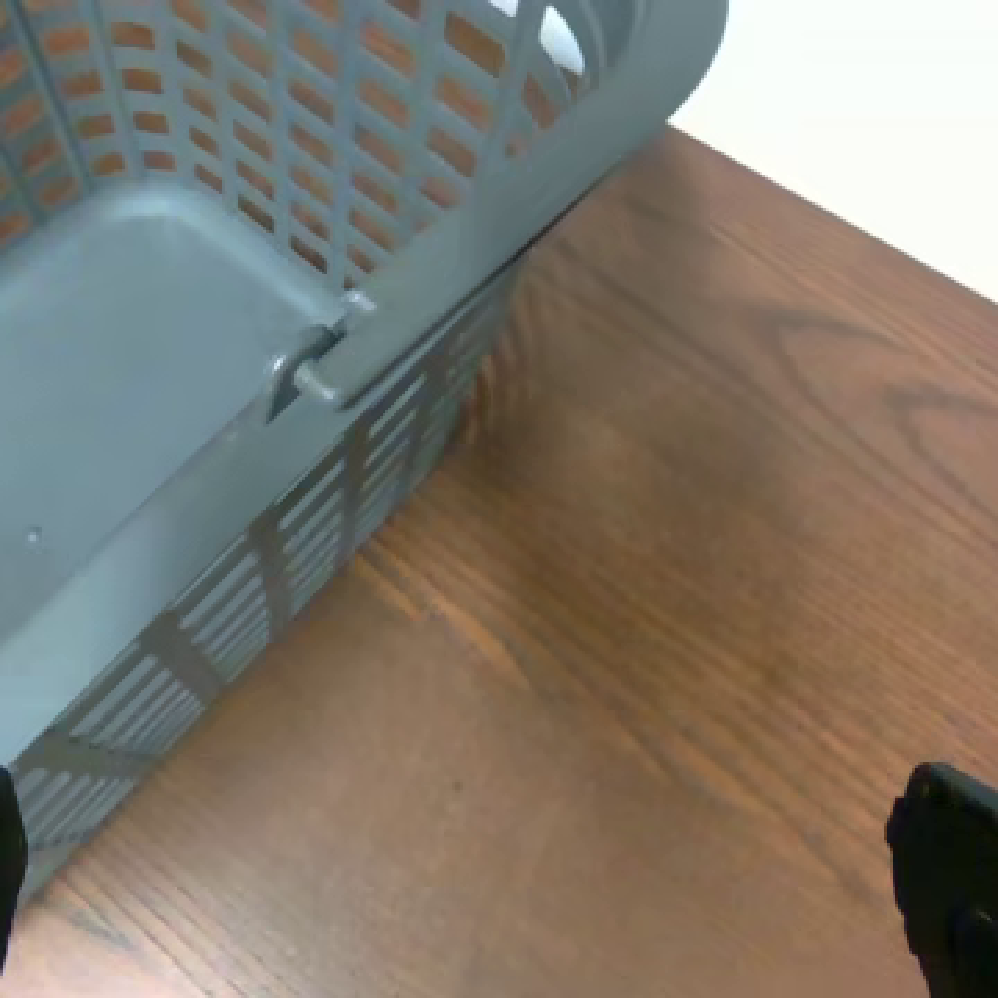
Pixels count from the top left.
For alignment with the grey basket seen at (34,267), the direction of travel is left.
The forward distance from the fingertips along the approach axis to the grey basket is 15 inches.
